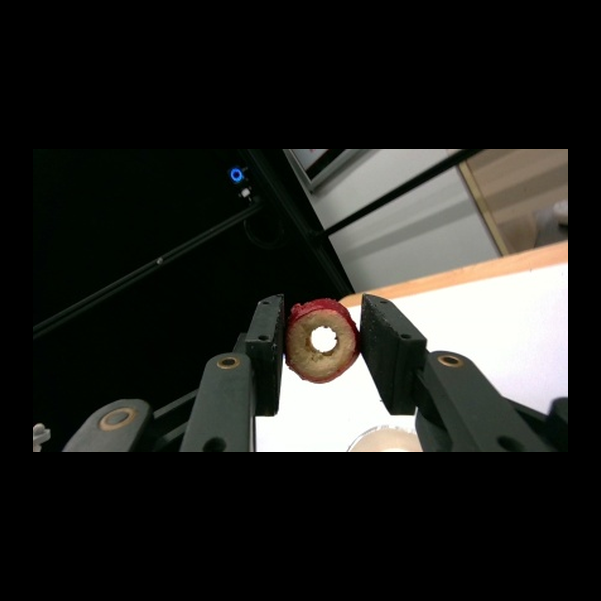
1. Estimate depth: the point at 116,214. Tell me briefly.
117.1 centimetres, roughly.
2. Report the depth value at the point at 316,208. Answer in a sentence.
I'd estimate 179.1 centimetres.
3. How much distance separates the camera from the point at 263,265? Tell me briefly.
152.6 centimetres, roughly.
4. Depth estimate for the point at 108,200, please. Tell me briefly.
Roughly 116.0 centimetres from the viewpoint.
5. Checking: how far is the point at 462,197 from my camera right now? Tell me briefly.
Maybe 127.3 centimetres.
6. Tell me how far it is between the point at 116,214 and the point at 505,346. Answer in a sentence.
That's roughly 140.5 centimetres.
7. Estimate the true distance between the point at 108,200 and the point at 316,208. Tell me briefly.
113.2 centimetres or so.
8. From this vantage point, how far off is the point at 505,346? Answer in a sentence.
I'd say 23.8 centimetres.
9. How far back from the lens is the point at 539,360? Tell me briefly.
Around 20.7 centimetres.
